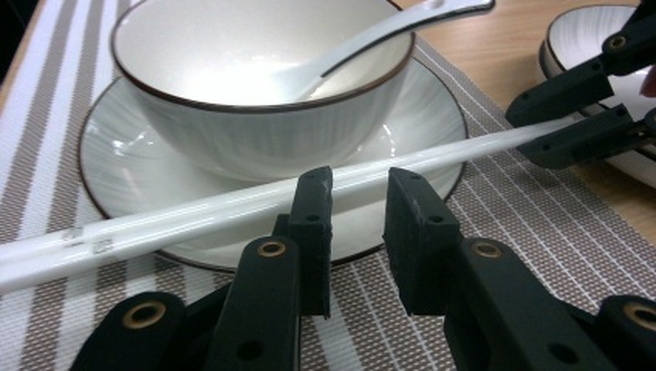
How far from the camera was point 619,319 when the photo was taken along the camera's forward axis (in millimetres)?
54

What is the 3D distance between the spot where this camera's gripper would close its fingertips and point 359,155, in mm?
71

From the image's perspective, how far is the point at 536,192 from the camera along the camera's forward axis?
6.99 inches

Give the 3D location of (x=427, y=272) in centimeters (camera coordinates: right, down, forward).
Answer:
(2.3, 2.0, 7.6)

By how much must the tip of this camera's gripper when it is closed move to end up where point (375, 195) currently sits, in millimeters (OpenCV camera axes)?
(13, -3, 45)

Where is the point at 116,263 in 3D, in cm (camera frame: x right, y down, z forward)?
(-9.0, 3.3, 14.2)

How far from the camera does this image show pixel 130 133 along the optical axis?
0.165 meters

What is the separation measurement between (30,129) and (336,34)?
18.5 centimetres

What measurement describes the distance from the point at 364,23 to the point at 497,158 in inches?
4.19

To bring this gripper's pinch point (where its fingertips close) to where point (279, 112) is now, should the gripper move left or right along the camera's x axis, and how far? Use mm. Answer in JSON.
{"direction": "left", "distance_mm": 24}

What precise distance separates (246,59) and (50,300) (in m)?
0.136

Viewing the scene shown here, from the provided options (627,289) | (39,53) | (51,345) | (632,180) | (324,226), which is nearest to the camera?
(324,226)

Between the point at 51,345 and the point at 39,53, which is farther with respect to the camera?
the point at 39,53

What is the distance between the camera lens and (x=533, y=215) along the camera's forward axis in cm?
16.7

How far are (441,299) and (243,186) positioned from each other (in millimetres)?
110

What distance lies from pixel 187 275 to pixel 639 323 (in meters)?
0.139

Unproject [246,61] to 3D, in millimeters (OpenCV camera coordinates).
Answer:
(-42, -64, 172)

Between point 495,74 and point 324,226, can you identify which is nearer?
point 324,226

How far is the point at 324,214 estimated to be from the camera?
76 millimetres

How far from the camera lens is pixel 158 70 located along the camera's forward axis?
135 millimetres

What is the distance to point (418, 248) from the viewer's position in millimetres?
74

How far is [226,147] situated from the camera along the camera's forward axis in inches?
4.31

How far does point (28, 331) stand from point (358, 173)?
13.6 centimetres

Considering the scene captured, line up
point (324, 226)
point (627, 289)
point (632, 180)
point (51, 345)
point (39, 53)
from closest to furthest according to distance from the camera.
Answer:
point (324, 226), point (51, 345), point (627, 289), point (632, 180), point (39, 53)

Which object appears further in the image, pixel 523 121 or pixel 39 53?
pixel 39 53

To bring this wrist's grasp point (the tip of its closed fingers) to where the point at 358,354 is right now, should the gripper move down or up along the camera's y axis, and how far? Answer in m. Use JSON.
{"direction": "down", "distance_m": 0.055}

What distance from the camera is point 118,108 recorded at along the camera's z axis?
0.167 metres
